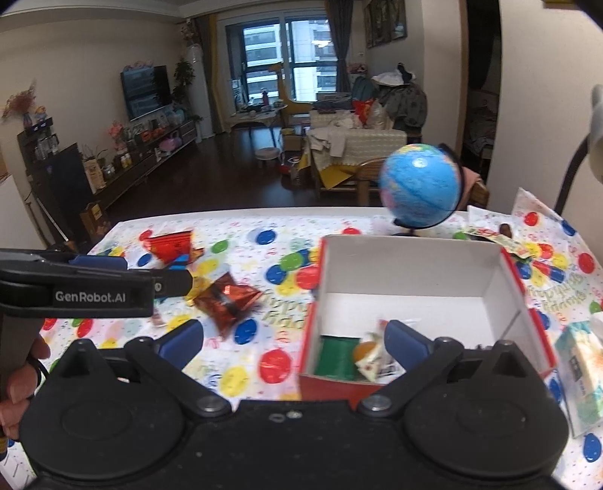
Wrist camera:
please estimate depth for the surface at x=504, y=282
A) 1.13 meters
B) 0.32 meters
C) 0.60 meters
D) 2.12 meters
B
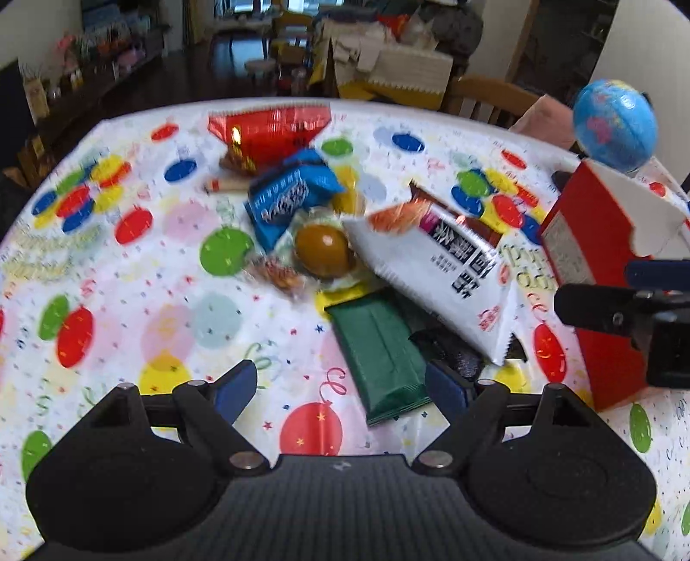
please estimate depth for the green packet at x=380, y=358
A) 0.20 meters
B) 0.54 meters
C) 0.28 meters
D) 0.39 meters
A
